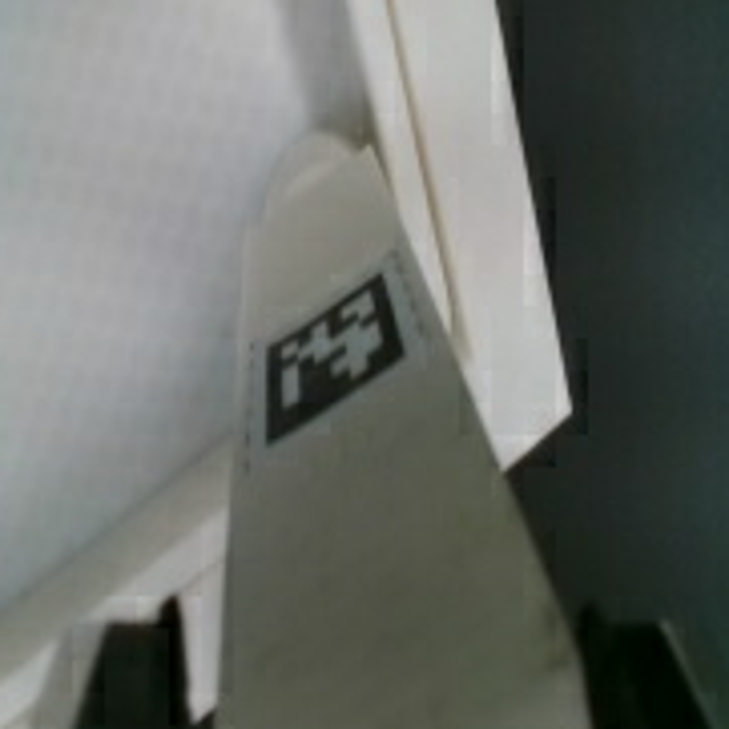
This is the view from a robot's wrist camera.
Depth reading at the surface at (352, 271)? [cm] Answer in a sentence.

The surface at (352, 271) has a depth from the camera of 11.2 centimetres.

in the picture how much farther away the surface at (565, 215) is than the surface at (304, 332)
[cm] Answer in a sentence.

The range offset of the surface at (565, 215) beyond the surface at (304, 332) is 7.7 centimetres.

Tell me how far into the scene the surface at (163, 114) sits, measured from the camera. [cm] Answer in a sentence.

The depth of the surface at (163, 114) is 16.1 centimetres.

